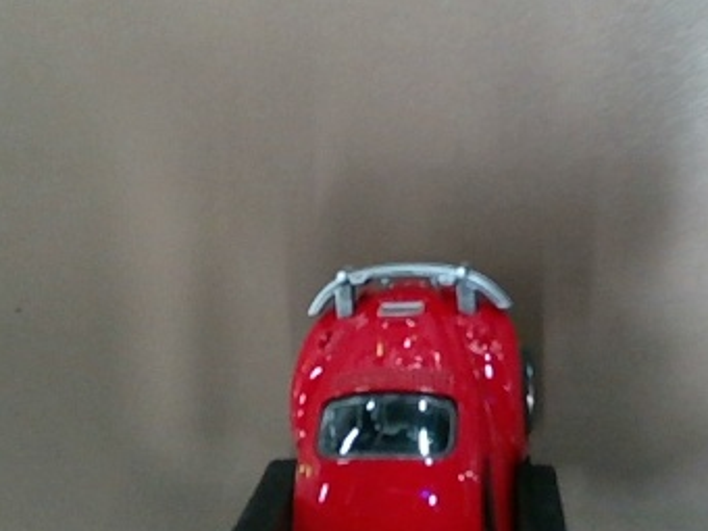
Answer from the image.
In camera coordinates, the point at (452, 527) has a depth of 13.3 centimeters.
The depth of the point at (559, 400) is 16.6 centimeters.
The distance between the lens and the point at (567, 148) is 15.7 centimeters.
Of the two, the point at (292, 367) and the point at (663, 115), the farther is the point at (292, 367).
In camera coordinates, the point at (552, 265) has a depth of 16.2 centimeters.
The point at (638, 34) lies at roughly 14.9 centimeters from the camera.
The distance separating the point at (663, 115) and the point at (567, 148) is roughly 2.0 centimeters.
